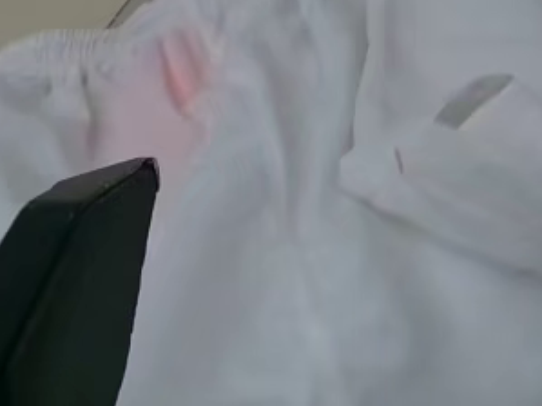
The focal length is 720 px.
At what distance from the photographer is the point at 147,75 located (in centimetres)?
32.4

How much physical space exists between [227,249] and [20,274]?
183 millimetres

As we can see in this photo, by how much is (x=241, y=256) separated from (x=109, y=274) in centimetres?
16.5

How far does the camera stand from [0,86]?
13.73 inches

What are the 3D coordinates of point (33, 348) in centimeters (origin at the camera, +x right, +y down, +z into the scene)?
(-2.1, 1.3, 6.6)

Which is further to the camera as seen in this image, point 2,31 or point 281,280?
point 2,31

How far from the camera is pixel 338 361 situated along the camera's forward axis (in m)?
0.219

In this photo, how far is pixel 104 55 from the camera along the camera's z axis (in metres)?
0.344

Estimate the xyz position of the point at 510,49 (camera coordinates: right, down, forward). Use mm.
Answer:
(88, -57, 254)

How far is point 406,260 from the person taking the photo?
0.229 metres

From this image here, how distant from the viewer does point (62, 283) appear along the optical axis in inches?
2.79

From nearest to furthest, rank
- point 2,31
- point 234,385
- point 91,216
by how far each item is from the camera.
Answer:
point 91,216
point 234,385
point 2,31

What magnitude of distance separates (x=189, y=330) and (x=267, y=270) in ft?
0.105

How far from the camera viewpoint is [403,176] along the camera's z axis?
0.239 meters

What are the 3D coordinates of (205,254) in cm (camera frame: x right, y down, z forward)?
(-2.3, 1.8, 25.4)

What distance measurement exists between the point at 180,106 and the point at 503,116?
0.137 metres

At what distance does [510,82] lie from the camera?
0.242 meters

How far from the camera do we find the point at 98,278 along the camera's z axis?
8.1cm

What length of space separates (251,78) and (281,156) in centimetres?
4.3

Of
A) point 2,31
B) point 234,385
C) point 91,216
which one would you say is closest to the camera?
point 91,216

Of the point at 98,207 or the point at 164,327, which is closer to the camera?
the point at 98,207

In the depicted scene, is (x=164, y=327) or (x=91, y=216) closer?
(x=91, y=216)
